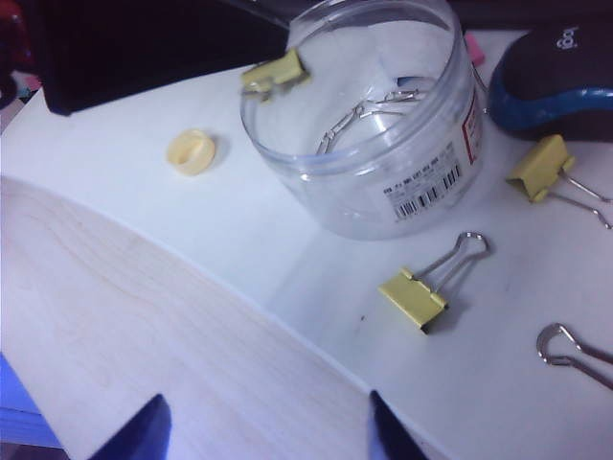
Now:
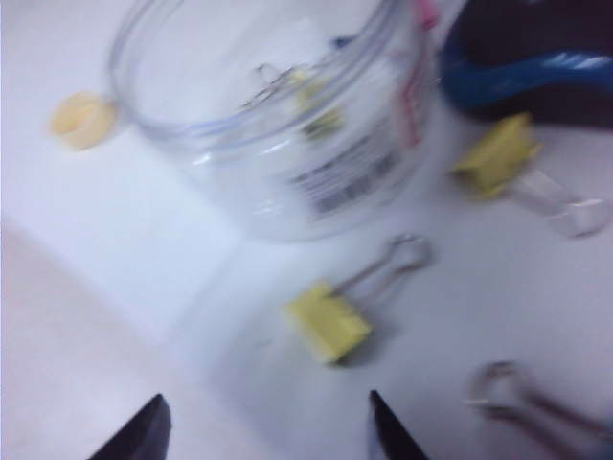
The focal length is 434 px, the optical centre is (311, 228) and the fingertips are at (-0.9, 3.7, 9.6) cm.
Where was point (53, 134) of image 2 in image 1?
[169, 164]
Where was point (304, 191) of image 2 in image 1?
[388, 200]
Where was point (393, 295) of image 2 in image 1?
[462, 278]
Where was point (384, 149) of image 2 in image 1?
[449, 166]
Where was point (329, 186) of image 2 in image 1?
[408, 196]
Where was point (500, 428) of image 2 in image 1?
[561, 371]
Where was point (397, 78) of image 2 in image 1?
[459, 112]
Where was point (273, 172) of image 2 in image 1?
[365, 187]
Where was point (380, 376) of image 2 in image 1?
[458, 339]
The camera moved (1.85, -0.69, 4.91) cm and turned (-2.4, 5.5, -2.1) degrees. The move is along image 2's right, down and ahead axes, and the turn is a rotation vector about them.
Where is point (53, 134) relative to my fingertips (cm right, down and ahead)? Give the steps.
In image 1: (169, 164)
Lens distortion: small
Without the rotation = (169, 164) rotated by (2.4, -5.5, 2.1) degrees = (123, 136)
Shift in x = 123 − 53 = 70 px
Pixels from centre = 123 − 311 = -188 px
Depth = (focal length × move right − pixels from centre × move ahead) / shift = (434 × 1.85 − (-188) × 4.91) / 70 = (802.9 − (-923.08)) / 70 = 1725.98 / 70 = 24.7 cm
Right of the camera = (x − centre x) × depth / focal length = (53 − 311) × 24.7 / 434 = -14.7 cm
Down from the camera = (y − centre y) × depth / focal length = (134 − 228) × 24.7 / 434 = -5.3 cm
Offset = (right, down, depth) − fingertips = (-14.7, -5.3, 24.7) − (-0.9, 3.7, 9.6) = (-13.8, -9.0, 15.1) cm
Between the fingers? no
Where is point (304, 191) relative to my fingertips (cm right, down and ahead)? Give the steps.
In image 1: (388, 200)
Lens distortion: small
Without the rotation = (388, 200) rotated by (2.4, -5.5, 2.1) degrees = (347, 184)
Shift in x = 347 − 304 = 43 px
Pixels from centre = 347 − 311 = 36 px
Depth = (focal length × move right − pixels from centre × move ahead) / shift = (434 × 1.85 − 36 × 4.91) / 43 = (802.9 − 176.76) / 43 = 626.14 / 43 = 14.6 cm
Right of the camera = (x − centre x) × depth / focal length = (304 − 311) × 14.6 / 434 = -0.2 cm
Down from the camera = (y − centre y) × depth / focal length = (191 − 228) × 14.6 / 434 = -1.2 cm
Offset = (right, down, depth) − fingertips = (-0.2, -1.2, 14.6) − (-0.9, 3.7, 9.6) = (0.7, -4.9, 5.0) cm
Between the fingers? no
